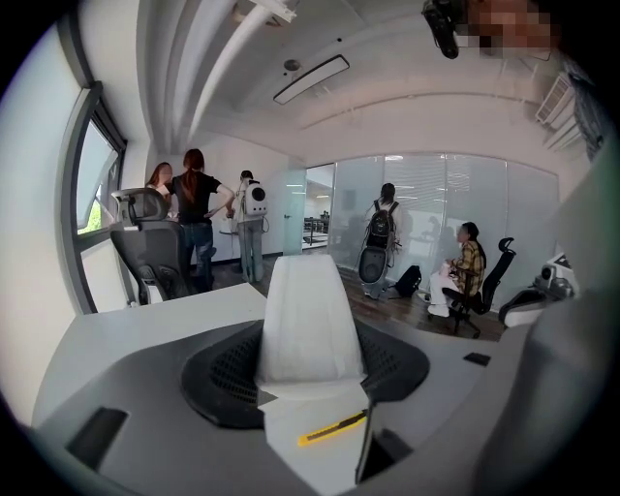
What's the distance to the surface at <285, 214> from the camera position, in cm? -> 336.1
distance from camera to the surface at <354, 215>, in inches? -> 115.6
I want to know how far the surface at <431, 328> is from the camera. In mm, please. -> 1240
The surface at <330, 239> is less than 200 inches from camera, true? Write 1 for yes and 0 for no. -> 1
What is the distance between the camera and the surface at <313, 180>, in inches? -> 141.3
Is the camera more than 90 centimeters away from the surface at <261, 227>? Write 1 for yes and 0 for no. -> 1
